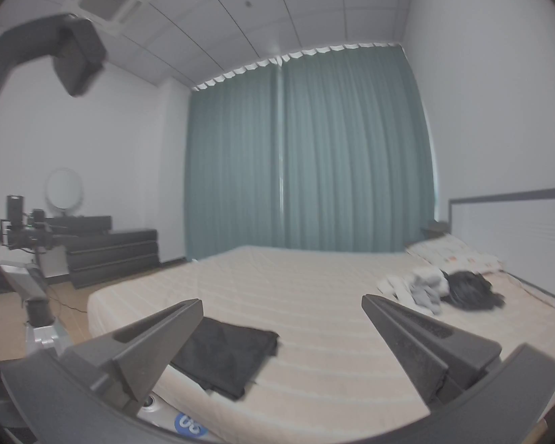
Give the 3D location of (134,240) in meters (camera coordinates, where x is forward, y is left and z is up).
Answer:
(1.823, 1.815, -0.249)

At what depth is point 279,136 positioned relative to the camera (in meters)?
1.937

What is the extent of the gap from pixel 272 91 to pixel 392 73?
5.006ft

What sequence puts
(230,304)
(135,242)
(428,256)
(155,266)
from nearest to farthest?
(230,304) → (428,256) → (135,242) → (155,266)

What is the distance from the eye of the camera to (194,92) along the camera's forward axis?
2392 mm

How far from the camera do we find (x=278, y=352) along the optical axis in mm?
407

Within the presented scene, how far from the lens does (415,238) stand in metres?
1.547

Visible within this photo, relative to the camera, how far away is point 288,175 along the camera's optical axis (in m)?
1.950

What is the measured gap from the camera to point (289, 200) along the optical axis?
1965mm

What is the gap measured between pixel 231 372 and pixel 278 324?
0.798ft

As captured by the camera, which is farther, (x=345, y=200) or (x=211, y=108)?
(x=211, y=108)

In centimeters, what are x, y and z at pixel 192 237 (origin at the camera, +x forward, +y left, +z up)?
(255.8, 133.3, -25.5)

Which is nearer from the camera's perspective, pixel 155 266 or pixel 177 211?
pixel 155 266

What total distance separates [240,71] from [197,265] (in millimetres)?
2725

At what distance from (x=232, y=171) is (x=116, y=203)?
170.3 cm

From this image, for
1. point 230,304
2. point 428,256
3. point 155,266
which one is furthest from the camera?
point 155,266

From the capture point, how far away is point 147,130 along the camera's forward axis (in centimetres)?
215.8

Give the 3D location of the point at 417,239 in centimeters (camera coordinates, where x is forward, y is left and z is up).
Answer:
(154.2, -147.5, -20.0)

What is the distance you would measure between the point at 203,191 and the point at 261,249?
4.442 feet

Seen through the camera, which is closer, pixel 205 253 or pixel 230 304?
pixel 230 304

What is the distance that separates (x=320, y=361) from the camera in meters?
0.367

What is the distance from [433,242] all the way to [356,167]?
1.038m

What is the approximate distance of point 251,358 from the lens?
371 millimetres
